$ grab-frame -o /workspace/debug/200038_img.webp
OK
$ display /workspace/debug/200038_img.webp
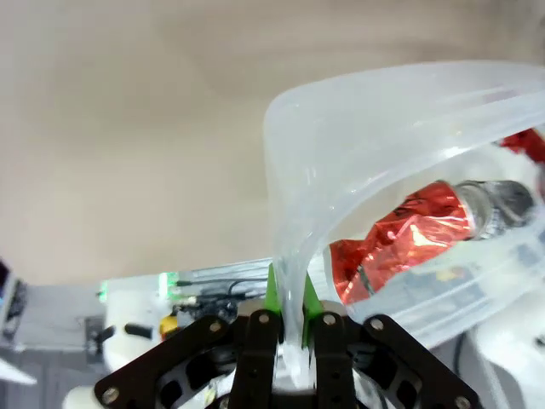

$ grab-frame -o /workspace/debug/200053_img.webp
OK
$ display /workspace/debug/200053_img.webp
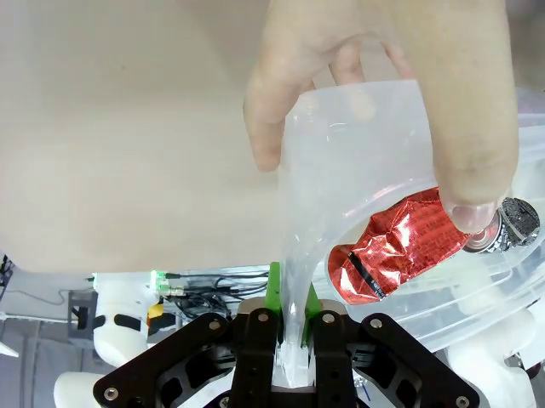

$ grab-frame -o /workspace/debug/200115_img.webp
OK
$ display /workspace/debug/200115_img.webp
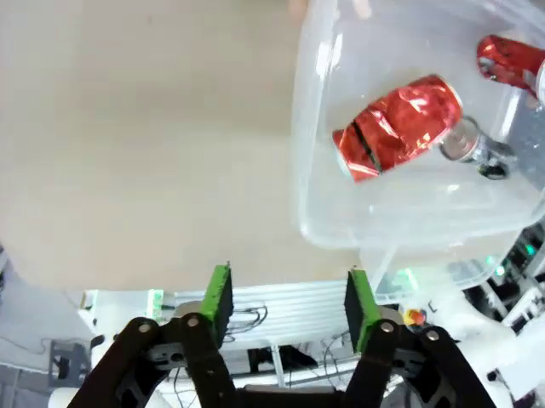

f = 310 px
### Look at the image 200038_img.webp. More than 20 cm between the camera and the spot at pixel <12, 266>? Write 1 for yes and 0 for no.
1

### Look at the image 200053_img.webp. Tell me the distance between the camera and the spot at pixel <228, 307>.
Around 88.0 cm.

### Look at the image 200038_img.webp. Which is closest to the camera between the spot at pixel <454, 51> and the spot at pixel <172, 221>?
The spot at pixel <454, 51>.

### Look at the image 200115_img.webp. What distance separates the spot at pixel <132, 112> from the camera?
Around 33.0 cm.

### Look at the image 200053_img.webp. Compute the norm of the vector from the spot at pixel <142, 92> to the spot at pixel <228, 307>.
Around 74.7 cm.

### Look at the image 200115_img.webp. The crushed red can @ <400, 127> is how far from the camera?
Around 24.5 cm.

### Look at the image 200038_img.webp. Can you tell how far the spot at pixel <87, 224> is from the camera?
Around 35.9 cm.

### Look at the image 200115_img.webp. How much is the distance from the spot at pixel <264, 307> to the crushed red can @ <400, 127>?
Around 68.9 cm.

